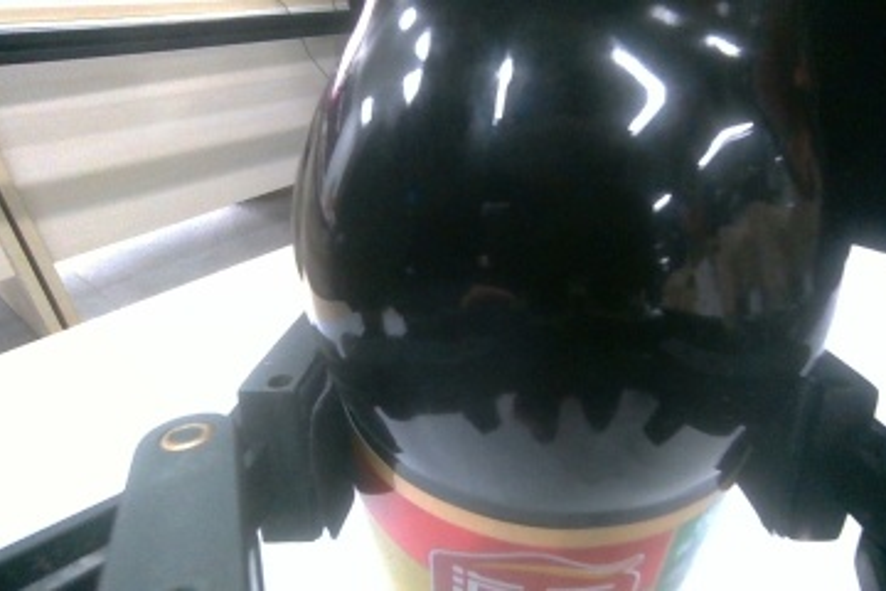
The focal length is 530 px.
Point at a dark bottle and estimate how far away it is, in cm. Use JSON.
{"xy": [569, 264], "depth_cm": 4.9}
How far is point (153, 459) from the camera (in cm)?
6.3
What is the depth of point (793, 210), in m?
0.051
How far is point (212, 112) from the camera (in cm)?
133.6
